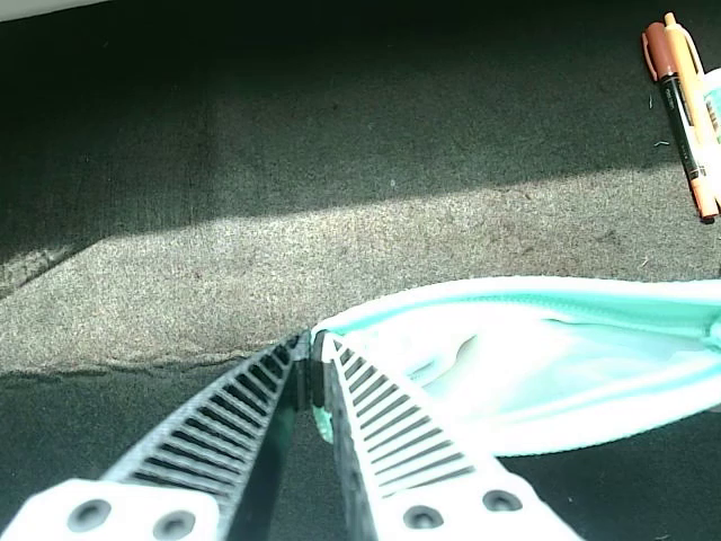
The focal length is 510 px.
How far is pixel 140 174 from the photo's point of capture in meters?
0.299

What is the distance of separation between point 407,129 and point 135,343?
7.74 inches

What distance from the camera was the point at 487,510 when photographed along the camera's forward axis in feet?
0.240

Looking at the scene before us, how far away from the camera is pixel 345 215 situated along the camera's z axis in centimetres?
28.8

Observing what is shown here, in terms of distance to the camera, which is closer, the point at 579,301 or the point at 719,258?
the point at 579,301

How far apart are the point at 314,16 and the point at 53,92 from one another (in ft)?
0.529

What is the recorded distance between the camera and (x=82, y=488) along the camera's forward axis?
74 millimetres

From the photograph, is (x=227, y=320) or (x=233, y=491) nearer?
(x=233, y=491)

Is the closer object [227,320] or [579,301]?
[579,301]

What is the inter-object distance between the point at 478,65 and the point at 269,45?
0.385 ft

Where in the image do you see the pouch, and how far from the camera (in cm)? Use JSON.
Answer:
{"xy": [540, 361], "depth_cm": 17.8}

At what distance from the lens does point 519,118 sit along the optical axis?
0.280 metres

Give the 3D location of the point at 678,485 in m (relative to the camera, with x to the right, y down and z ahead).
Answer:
(0.171, 0.115, 0.265)

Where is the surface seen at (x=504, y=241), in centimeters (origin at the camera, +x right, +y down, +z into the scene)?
(8.5, -1.2, 28.1)

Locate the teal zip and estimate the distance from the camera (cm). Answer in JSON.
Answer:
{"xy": [518, 303], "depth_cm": 17.5}

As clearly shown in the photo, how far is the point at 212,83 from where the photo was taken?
296 millimetres

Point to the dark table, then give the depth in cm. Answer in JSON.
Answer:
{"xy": [169, 168], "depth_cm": 29.8}

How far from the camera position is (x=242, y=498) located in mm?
80

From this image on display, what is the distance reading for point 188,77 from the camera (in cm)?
29.8

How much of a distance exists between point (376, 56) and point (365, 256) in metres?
0.112
